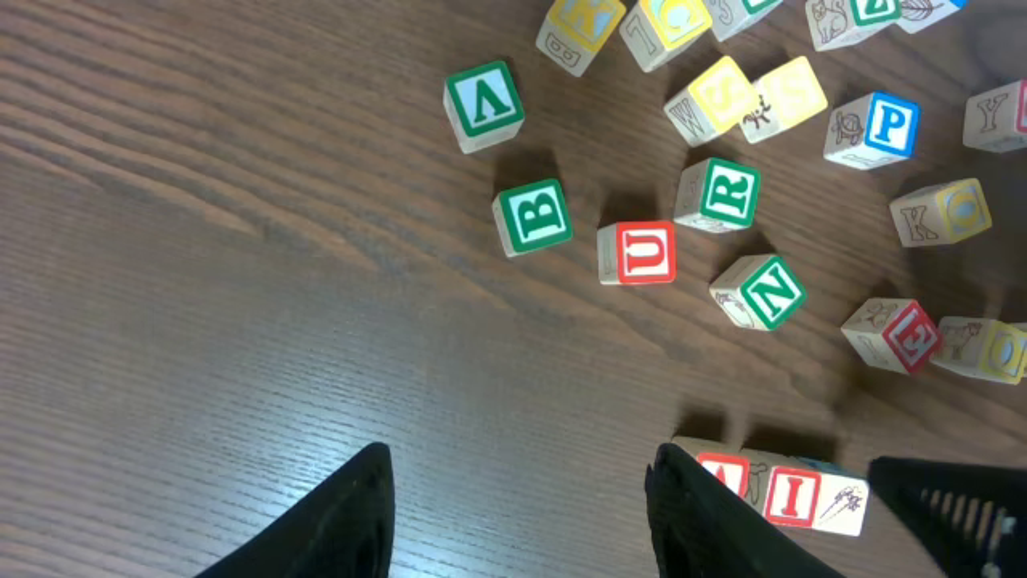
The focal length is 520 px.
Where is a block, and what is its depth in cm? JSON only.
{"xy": [872, 134], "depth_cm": 27.4}
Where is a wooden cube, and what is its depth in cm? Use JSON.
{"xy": [889, 329], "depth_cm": 27.7}
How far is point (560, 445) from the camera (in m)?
0.280
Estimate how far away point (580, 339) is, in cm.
28.1
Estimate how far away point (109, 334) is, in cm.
24.5
